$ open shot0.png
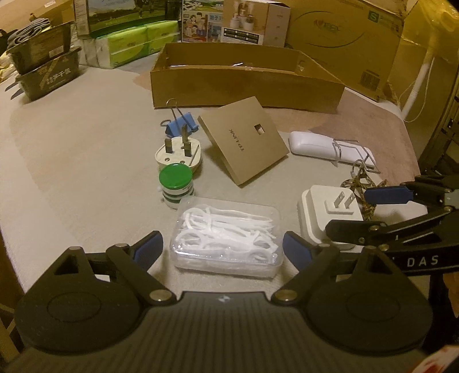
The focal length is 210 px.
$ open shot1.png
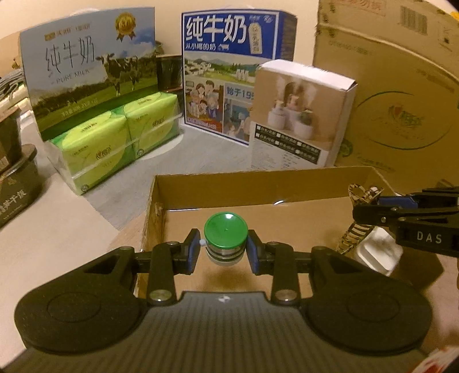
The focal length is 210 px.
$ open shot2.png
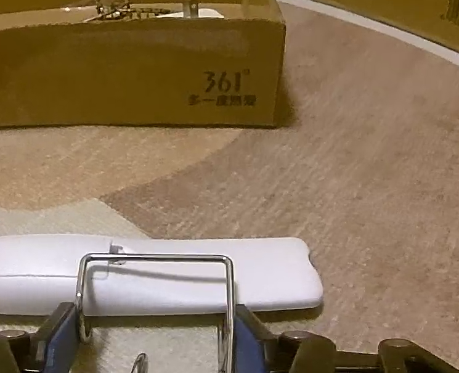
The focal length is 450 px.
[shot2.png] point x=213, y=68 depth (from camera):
9.4 inches
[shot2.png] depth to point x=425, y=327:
6.8 inches
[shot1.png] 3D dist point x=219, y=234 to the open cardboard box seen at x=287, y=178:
6.7 inches
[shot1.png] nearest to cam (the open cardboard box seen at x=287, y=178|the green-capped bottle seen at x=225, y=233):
the green-capped bottle
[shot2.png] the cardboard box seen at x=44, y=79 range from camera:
9.2 inches
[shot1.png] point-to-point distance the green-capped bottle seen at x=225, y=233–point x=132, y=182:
10.1 inches
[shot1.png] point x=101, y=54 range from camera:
11.0 inches
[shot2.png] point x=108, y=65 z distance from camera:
9.1 inches
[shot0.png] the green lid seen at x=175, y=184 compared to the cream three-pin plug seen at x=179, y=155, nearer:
the green lid
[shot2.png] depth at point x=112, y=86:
9.5 inches
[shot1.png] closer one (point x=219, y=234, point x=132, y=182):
point x=219, y=234
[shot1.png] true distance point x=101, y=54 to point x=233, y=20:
9.5 inches
